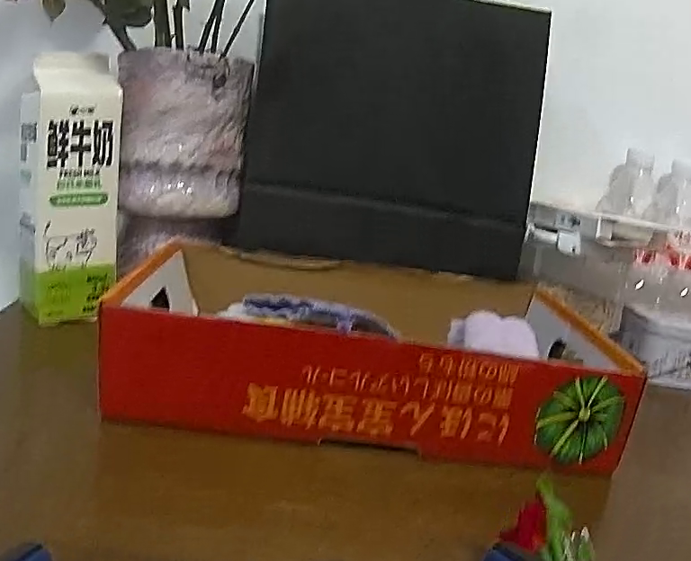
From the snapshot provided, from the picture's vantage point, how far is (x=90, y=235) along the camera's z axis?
1.775 feet

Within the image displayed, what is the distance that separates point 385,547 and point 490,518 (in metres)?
0.069

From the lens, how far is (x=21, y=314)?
550 millimetres

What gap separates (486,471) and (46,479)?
24.6 cm

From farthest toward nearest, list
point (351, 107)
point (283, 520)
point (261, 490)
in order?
point (351, 107), point (261, 490), point (283, 520)

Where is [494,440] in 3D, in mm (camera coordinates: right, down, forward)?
(89, 92, 384)

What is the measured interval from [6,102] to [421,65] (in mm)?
437

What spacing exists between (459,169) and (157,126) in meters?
0.264

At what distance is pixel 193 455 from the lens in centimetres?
34.9

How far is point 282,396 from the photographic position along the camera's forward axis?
14.65 inches

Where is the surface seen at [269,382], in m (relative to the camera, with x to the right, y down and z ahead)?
(-0.042, 0.057, 0.370)

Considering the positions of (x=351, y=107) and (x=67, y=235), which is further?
(x=351, y=107)

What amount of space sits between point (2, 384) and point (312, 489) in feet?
0.740

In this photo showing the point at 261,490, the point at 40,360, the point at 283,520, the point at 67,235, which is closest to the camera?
the point at 283,520

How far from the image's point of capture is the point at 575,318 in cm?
50.6

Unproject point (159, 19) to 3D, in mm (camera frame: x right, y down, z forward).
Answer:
(-153, -231, 538)

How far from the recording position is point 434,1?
567mm

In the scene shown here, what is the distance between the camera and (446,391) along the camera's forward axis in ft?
1.230

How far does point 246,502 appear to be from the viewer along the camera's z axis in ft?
1.027

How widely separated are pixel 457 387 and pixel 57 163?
361mm

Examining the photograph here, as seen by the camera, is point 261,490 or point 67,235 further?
point 67,235

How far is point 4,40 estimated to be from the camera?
637mm
